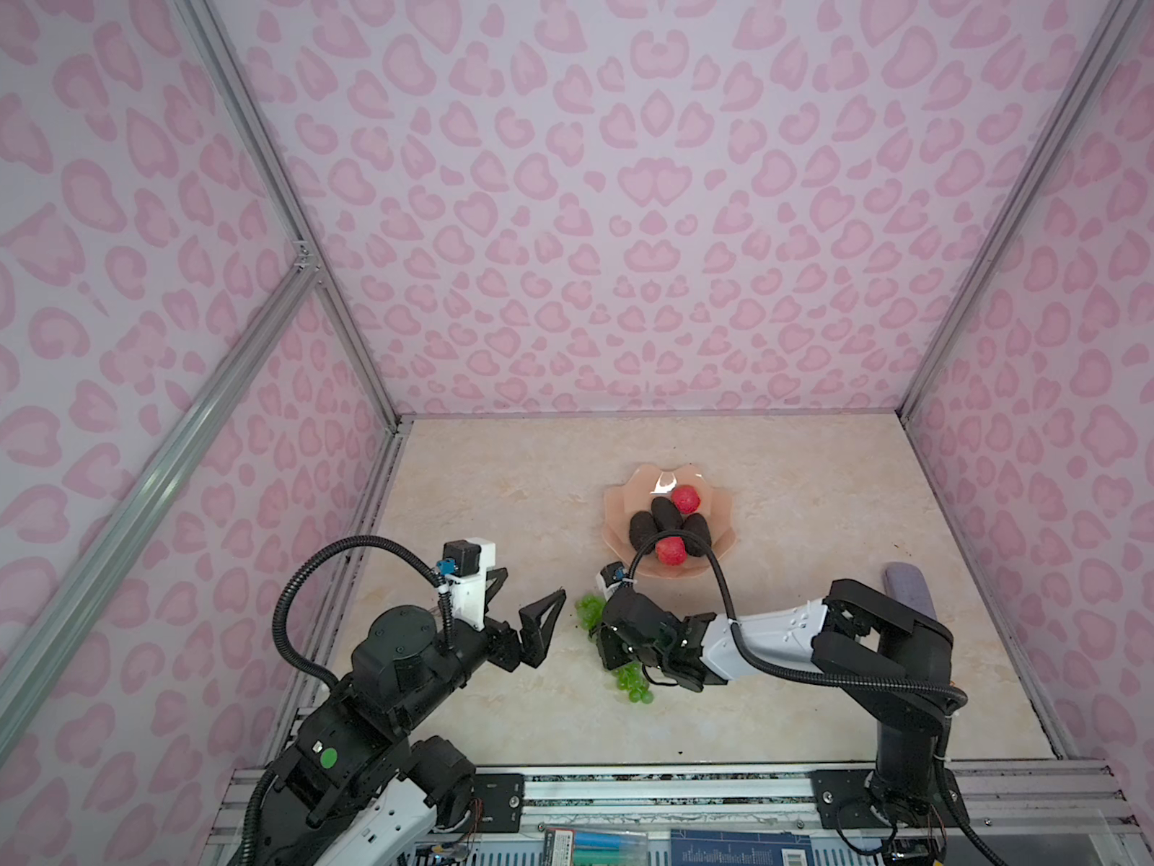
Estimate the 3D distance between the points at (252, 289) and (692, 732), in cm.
95.1
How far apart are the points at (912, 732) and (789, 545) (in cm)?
52.9
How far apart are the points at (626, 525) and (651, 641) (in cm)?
34.2
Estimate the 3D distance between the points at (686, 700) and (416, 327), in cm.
86.1
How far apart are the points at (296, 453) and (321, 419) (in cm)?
10.0
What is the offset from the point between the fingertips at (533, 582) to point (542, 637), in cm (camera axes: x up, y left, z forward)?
-4.8, -2.0, -6.0
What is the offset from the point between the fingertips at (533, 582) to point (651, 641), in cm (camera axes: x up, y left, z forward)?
-8.1, -14.7, 2.6
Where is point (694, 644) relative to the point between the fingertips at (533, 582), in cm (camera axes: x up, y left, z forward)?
-7.5, -19.8, -0.2
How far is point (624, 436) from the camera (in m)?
1.204
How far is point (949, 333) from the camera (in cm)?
107.5
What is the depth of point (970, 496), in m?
1.066
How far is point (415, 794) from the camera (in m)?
0.629
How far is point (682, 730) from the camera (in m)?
0.811
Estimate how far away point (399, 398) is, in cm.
123.6
